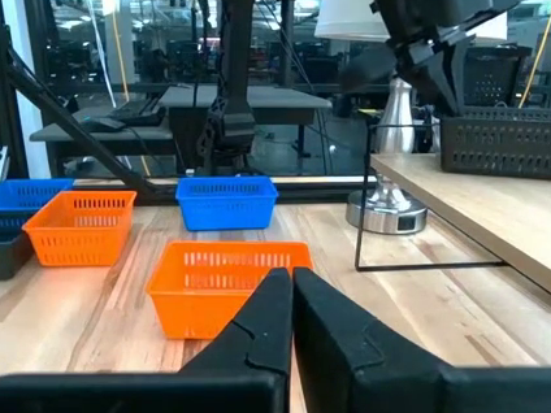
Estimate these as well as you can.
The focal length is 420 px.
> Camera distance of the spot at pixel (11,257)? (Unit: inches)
The depth of the spot at pixel (11,257) is 18.4 inches.
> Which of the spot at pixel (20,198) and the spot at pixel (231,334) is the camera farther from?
Of the spot at pixel (20,198) and the spot at pixel (231,334), the one with the larger depth is the spot at pixel (20,198).
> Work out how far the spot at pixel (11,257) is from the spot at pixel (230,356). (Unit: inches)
The direct distance between the spot at pixel (11,257) and the spot at pixel (230,356) works out to 19.8 inches.
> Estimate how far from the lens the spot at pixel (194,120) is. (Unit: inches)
The spot at pixel (194,120) lies at roughly 41.2 inches from the camera.
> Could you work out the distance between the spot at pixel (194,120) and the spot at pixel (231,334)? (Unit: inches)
The distance from the spot at pixel (194,120) to the spot at pixel (231,334) is 40.3 inches.
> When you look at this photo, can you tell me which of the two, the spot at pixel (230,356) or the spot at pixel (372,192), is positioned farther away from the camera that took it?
In terms of distance to the camera, between the spot at pixel (230,356) and the spot at pixel (372,192) the larger belongs to the spot at pixel (372,192).
